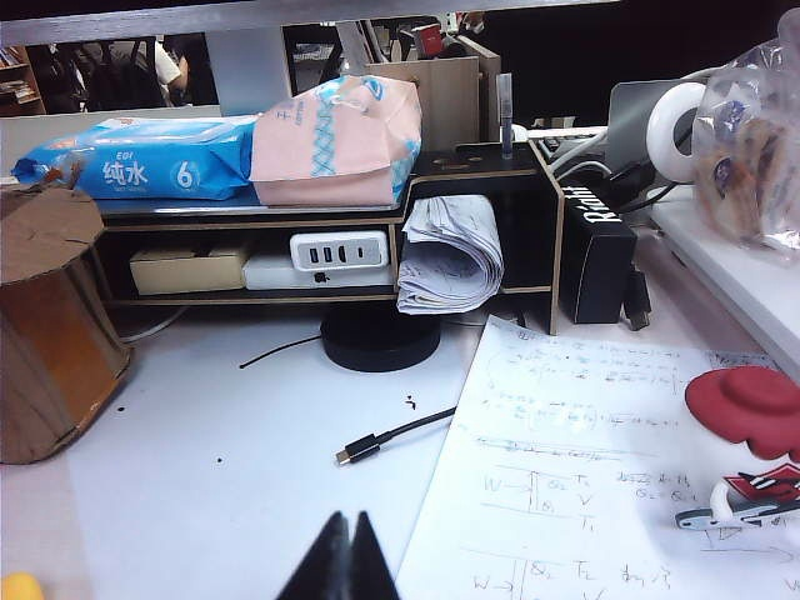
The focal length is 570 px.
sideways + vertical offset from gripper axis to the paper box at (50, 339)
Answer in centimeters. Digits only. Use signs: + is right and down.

-22.3, 13.0

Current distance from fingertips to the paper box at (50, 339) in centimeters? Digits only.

34.5

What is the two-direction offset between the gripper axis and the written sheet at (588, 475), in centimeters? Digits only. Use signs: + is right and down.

11.0, 17.7

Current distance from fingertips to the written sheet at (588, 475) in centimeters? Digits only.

26.7

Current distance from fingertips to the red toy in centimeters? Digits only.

24.4

